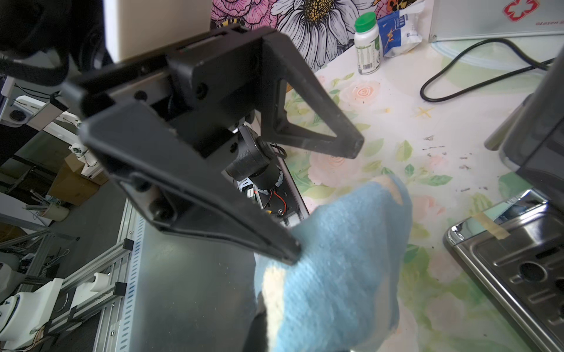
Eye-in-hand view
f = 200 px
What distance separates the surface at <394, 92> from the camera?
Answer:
It's about 0.424 meters away.
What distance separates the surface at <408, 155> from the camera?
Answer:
It's about 0.345 meters away.
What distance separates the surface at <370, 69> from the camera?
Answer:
It's about 0.475 meters away.
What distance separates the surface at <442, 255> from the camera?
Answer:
It's about 0.263 meters away.
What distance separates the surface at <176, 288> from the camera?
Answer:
It's about 0.450 meters away.
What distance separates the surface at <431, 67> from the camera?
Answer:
It's about 0.411 meters away.
